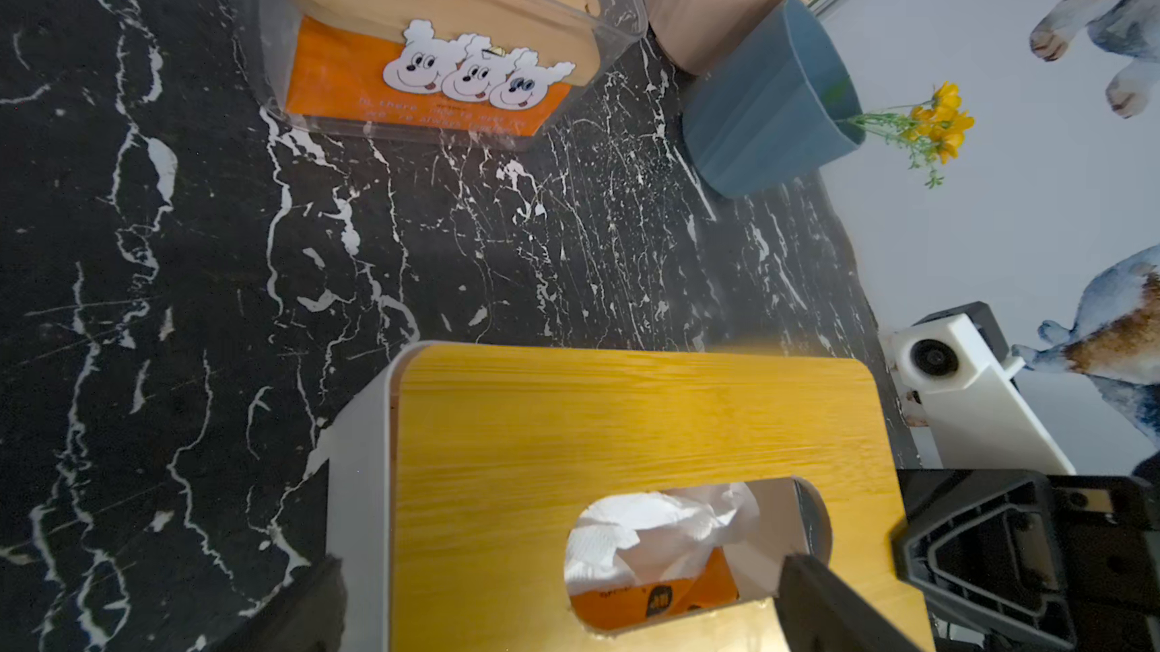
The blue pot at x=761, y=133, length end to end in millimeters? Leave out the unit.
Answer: 165
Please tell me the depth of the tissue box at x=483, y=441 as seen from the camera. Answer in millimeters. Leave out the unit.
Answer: 127
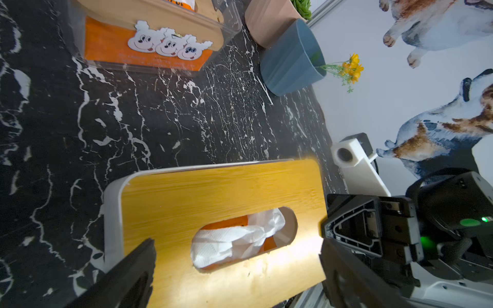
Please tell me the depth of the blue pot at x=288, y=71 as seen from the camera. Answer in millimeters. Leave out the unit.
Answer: 384
